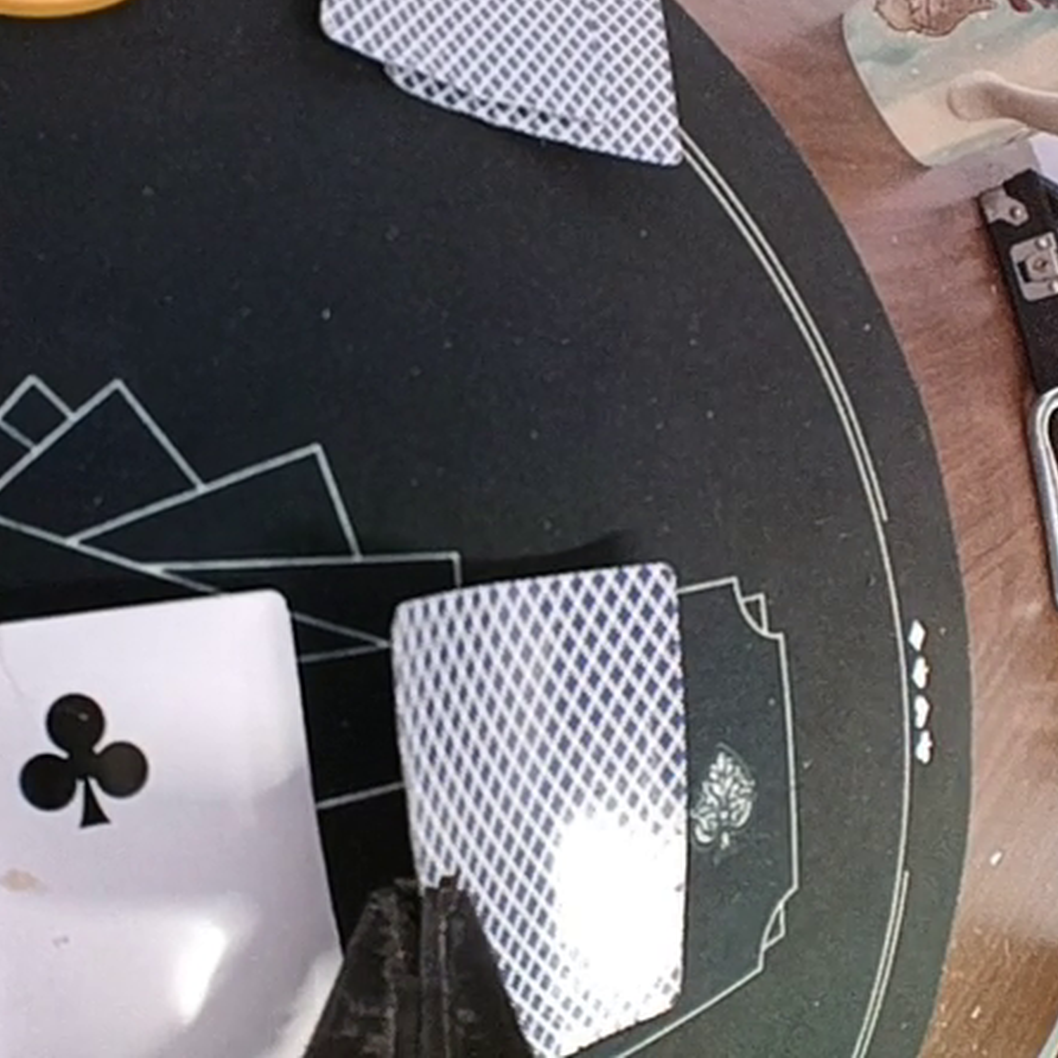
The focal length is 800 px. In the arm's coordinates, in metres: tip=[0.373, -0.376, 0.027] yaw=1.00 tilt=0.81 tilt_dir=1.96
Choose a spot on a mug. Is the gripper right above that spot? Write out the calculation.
Mug: at (1016, 36)
Where the gripper would land: (378, 898)
Offset right in the image ≈ 0.194 m
Offset up in the image ≈ 0.222 m
Image right, in the arm's axes = (cos(yaw), sin(yaw)) = (cos(1.00), sin(1.00)) = (0.540, 0.841)
Image up, in the arm's axes = (-sin(yaw), cos(yaw)) = (-0.841, 0.540)
Move = offset right × image right + offset up × image up = 0.194 × (0.540, 0.841) + 0.222 × (-0.841, 0.540) = (-0.082, 0.283) m
Target = tip + move = (0.373, -0.376) + (-0.082, 0.283) = (0.291, -0.093) m
Distance to move = √((-0.082)² + 0.283²) = 0.295 m
Lined up (within 0.02 m)? 0.295 ≥ 0.02, so no
